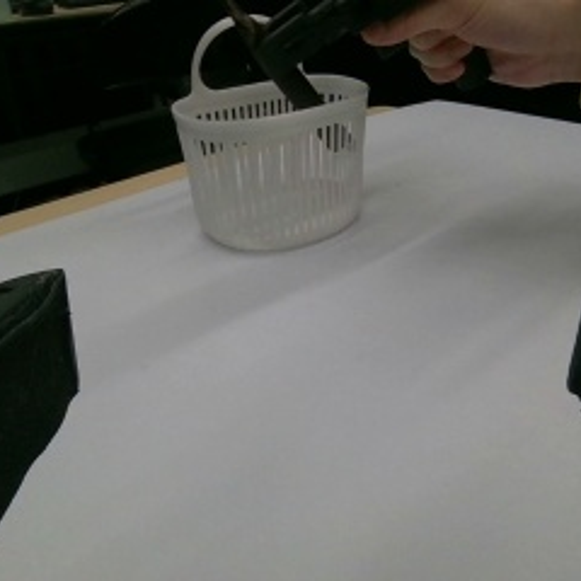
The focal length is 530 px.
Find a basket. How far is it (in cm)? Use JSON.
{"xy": [272, 156], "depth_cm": 33.2}
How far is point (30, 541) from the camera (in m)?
0.20
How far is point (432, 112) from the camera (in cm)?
66.2
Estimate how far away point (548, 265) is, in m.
0.34
